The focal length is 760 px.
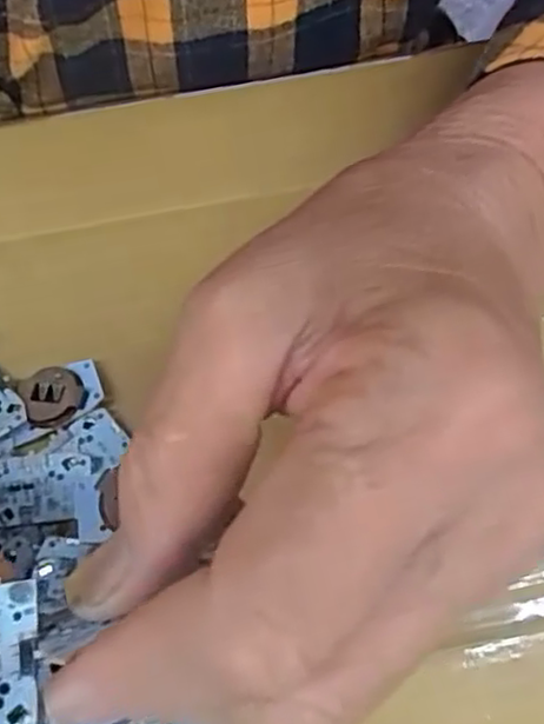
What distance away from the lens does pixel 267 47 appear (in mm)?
245

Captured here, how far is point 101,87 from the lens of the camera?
0.857 ft

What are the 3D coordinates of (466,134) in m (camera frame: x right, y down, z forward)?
(0.043, -0.051, 0.165)

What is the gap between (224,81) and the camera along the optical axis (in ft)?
0.856

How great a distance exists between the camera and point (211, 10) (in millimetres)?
230

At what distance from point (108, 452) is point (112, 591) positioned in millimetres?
83

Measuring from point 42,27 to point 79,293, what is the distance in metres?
0.079

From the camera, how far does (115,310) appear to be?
239 millimetres

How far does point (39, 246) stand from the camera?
0.247m

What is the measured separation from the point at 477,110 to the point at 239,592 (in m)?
0.118

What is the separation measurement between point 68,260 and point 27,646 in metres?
0.131

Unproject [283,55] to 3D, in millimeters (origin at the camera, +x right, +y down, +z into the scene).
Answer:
(4, -103, 250)

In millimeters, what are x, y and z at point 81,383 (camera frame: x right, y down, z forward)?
(-55, 5, 226)

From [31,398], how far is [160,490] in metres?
0.100

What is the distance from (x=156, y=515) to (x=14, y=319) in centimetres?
12.3

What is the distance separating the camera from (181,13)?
227mm

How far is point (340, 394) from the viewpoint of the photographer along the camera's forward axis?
0.376 ft

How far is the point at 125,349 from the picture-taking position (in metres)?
0.235
